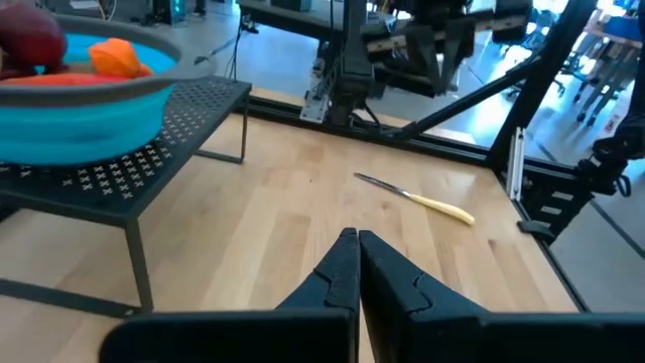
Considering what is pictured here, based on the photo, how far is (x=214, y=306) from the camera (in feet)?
1.099

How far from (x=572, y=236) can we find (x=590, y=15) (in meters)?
1.950

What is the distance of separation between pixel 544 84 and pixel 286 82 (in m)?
2.630

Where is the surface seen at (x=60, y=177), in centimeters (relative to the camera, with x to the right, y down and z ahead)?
(-20.3, -0.5, 24.9)

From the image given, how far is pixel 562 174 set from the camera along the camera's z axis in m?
0.724

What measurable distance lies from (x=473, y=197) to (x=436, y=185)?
7.0 cm

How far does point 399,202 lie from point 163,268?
36.6 centimetres

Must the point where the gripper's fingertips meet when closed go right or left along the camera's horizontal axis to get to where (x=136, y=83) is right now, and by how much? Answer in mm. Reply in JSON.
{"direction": "left", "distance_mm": 140}

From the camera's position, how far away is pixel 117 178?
261 mm

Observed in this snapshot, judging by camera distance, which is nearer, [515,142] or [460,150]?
[515,142]

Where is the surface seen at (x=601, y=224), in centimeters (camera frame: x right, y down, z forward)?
(189.2, 27.0, 221.1)

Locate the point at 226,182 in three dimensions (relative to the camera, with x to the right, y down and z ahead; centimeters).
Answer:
(-15.3, -0.5, 50.7)

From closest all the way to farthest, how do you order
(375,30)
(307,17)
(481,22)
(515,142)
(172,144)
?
(172,144), (481,22), (375,30), (515,142), (307,17)

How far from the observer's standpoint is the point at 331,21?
100.8 centimetres

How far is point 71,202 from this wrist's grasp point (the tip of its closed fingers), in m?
0.229

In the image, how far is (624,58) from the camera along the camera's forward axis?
3.500 m

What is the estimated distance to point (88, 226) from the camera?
38.6 cm

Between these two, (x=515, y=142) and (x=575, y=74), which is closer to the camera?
(x=515, y=142)

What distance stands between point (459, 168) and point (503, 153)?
0.104 metres

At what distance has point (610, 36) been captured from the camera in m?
3.623

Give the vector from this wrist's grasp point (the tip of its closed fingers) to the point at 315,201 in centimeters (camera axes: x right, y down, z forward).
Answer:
(-2.4, 0.6, 40.2)

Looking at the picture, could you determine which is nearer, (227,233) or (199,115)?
(199,115)

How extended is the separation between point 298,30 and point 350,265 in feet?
3.789

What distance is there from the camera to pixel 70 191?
240 millimetres

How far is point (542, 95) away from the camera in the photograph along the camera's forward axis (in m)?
0.623

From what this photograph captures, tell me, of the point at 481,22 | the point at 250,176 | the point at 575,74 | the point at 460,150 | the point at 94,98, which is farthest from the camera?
the point at 575,74

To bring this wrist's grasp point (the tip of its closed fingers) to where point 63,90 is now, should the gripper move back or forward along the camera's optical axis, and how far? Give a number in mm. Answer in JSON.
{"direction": "forward", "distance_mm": 86}
